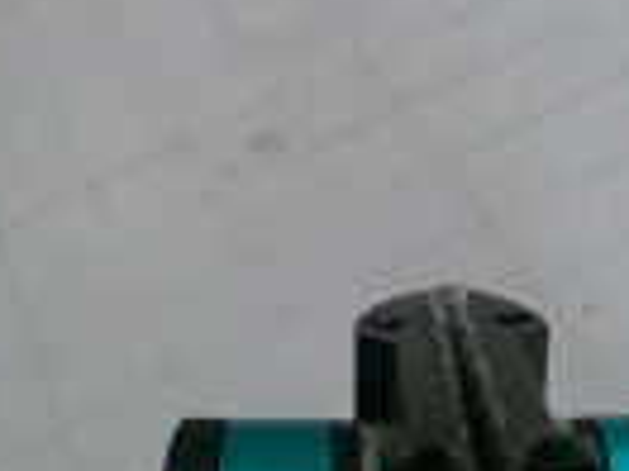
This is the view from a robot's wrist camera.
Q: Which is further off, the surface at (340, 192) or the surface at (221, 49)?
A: It's the surface at (221, 49).
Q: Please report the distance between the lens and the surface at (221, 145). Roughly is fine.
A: Around 24 centimetres.
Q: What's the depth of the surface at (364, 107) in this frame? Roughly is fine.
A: The surface at (364, 107) sits about 24 centimetres away.
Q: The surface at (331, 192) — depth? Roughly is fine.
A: The camera is 22 centimetres from the surface at (331, 192).
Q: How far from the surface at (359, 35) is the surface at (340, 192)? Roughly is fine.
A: Looks like 5 centimetres.
